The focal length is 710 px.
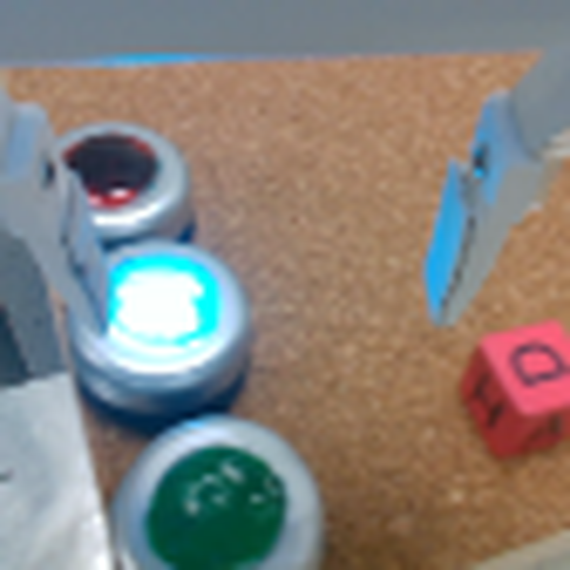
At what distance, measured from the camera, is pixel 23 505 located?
675mm

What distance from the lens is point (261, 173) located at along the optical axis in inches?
14.37

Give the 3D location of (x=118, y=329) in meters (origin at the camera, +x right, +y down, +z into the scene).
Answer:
(-0.061, 0.015, 0.252)

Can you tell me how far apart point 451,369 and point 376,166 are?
124 millimetres

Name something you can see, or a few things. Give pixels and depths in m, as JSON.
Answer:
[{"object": "green button", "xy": [220, 505], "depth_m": 0.211}, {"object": "red button", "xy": [125, 179], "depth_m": 0.298}, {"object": "blue light", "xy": [166, 322], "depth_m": 0.255}, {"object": "red block", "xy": [525, 383], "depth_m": 0.262}]

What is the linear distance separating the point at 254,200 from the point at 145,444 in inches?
5.37

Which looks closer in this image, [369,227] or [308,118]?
[369,227]

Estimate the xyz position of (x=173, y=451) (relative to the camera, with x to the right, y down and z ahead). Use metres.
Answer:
(-0.039, 0.054, 0.235)

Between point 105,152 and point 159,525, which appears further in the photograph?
point 105,152

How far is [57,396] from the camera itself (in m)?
0.743

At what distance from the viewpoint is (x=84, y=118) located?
14.93 inches

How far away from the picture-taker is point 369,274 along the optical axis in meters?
0.330

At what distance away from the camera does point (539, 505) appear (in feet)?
0.884

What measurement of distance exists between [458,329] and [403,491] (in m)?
0.081

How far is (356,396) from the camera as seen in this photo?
0.291 metres

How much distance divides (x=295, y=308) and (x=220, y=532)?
0.411ft

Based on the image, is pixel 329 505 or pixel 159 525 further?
pixel 329 505

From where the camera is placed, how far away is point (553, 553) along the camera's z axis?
257mm
